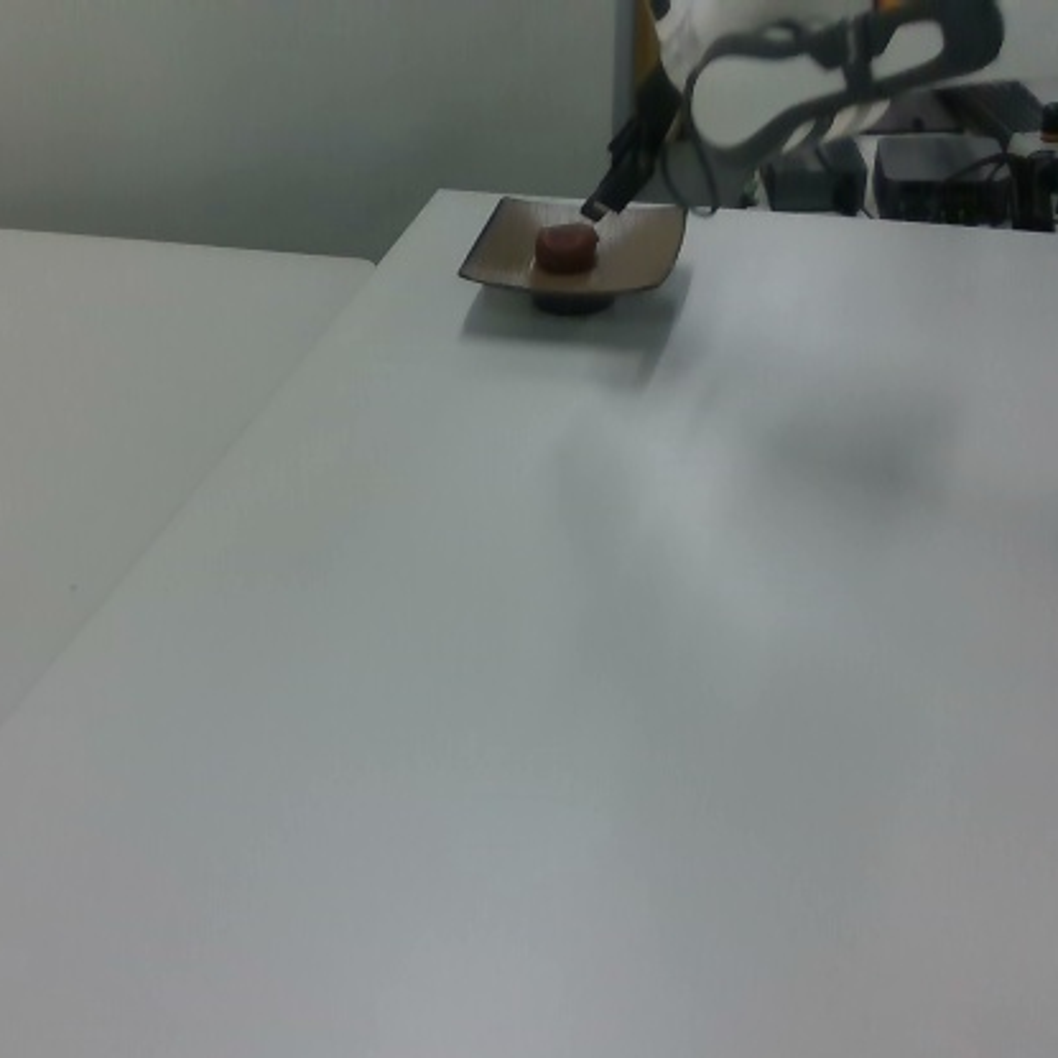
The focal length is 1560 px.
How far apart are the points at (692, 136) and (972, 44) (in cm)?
35.5
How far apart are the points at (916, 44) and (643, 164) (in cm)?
33.8
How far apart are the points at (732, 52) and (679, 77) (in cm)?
14.5
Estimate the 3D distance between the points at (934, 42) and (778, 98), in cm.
12.5
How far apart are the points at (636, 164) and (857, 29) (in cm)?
30.3
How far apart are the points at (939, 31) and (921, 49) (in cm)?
1.7
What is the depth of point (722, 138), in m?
1.217
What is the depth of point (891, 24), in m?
1.098
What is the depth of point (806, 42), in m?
1.149
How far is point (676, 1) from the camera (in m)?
1.339
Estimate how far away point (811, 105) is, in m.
1.161
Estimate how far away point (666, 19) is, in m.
1.347
